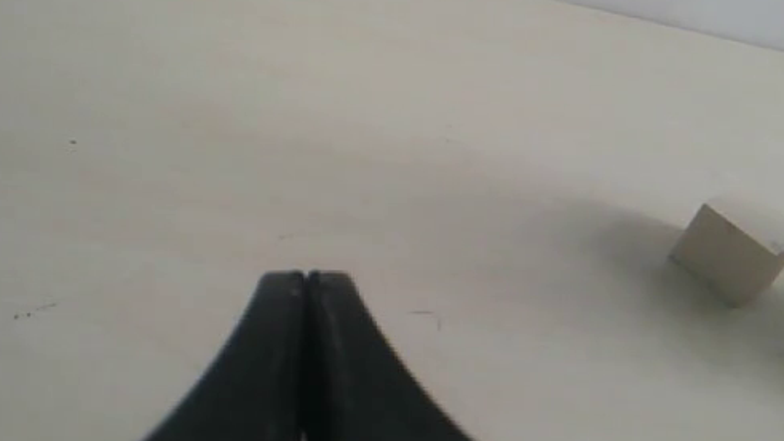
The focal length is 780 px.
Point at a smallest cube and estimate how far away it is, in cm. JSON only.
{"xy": [740, 251], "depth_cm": 39.4}
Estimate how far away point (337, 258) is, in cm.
38.0
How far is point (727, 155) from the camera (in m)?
0.517
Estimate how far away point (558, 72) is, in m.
0.567
